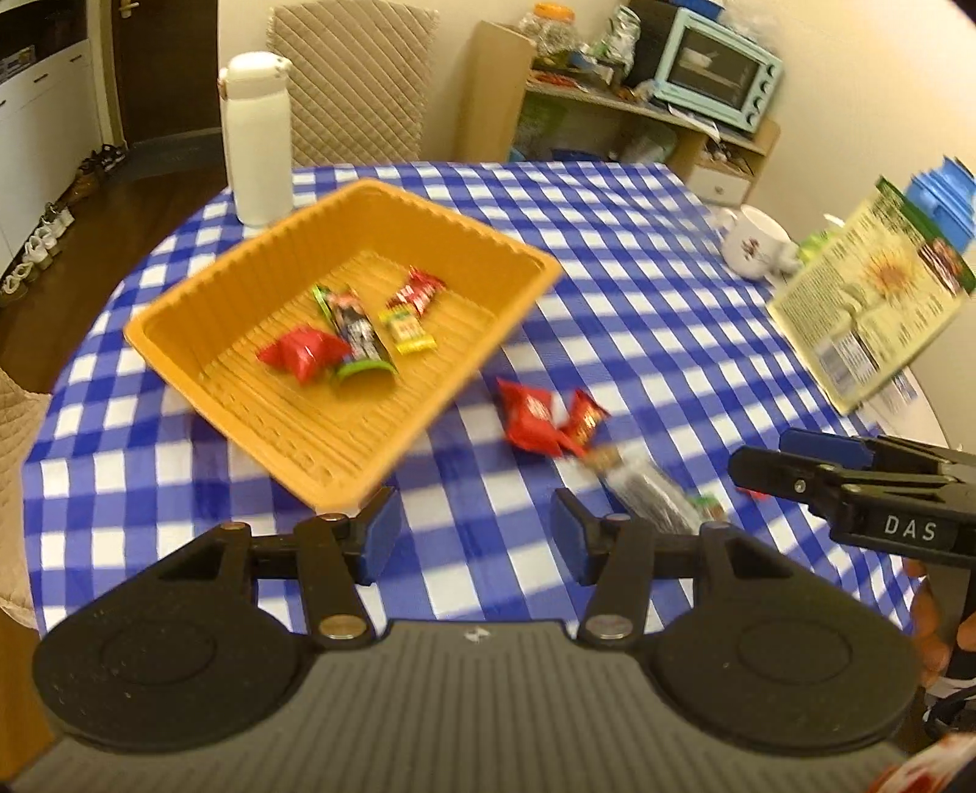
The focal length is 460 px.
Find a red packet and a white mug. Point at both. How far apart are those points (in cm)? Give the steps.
Red packet: at (530, 427), depth ~ 29.9 cm
White mug: at (754, 240), depth ~ 51.2 cm
Gap across the image ~ 40.9 cm
Depth gap = 51.2 - 29.9 = 21.3 cm
Distance = sqrt(gap across the image**2 + depth gap**2) = sqrt(40.9**2 + 21.3**2) = 46.1 cm
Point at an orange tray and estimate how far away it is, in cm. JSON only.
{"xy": [330, 438], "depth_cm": 29.3}
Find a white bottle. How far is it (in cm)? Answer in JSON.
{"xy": [255, 108], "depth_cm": 33.4}
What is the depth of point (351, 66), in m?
0.91
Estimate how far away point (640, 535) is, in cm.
9.0
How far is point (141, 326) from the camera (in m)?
0.24
